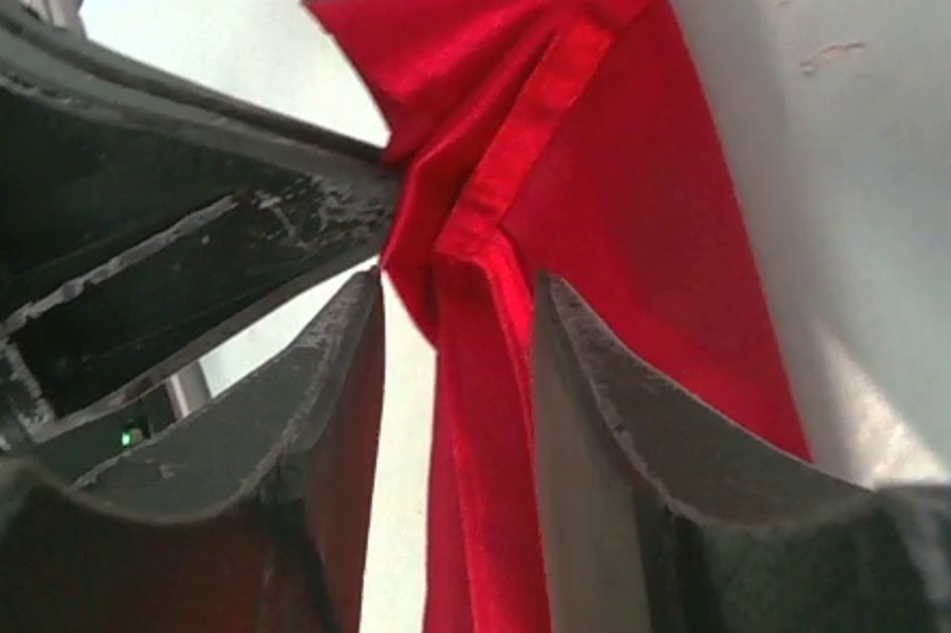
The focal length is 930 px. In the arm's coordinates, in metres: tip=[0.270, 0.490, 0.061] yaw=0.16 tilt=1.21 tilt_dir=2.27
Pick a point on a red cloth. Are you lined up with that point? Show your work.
Red cloth: pixel (523, 65)
Where the gripper would land if lowered straight down: (620, 279)
Error right in the picture ≈ -0.013 m
Error up in the picture ≈ 0.041 m
Picture right, in the arm's axes = (cos(yaw), sin(yaw)) = (cos(0.16), sin(0.16)) = (0.987, 0.159)
Picture up, in the arm's axes = (-sin(yaw), cos(yaw)) = (-0.159, 0.987)
Move = error right × picture right + error up × picture up = -0.013 × (0.987, 0.159) + 0.041 × (-0.159, 0.987) = (-0.019, 0.038) m
Goal = tip + move = (0.270, 0.490) + (-0.019, 0.038) = (0.251, 0.528) m
Distance to move = √((-0.019)² + 0.038²) = 0.042 m
Lined up (within 0.02 m)? 0.042 ≥ 0.02, so no
